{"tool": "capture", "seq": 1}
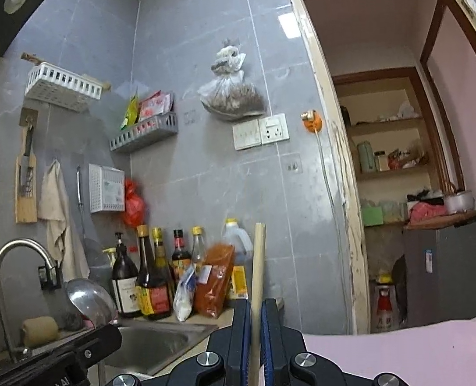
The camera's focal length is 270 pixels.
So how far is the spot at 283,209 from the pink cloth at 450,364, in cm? 59.8
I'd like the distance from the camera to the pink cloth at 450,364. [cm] 20.0
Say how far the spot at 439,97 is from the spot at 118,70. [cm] 199.1
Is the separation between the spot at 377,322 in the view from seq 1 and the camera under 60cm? nope
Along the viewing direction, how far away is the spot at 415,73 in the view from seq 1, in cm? 166.3
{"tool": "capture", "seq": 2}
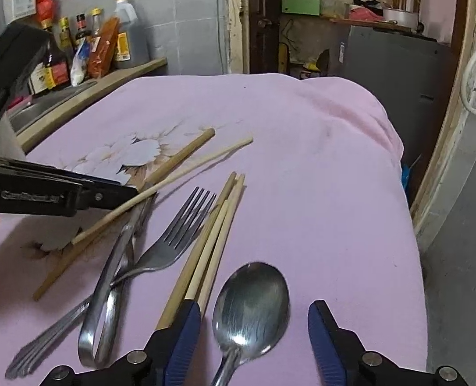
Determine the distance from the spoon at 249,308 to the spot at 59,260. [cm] 14.3
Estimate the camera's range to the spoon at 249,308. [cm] 10.8
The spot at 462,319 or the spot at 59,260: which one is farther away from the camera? spot at 462,319
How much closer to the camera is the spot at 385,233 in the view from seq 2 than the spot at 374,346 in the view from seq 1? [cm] 15.9
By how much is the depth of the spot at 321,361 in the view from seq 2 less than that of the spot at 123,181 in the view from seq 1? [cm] 78.4
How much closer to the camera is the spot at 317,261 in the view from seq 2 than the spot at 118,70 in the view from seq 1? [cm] 86.5
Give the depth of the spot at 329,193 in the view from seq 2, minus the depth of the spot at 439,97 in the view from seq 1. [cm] -125.9
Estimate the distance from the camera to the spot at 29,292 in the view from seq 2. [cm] 13.7
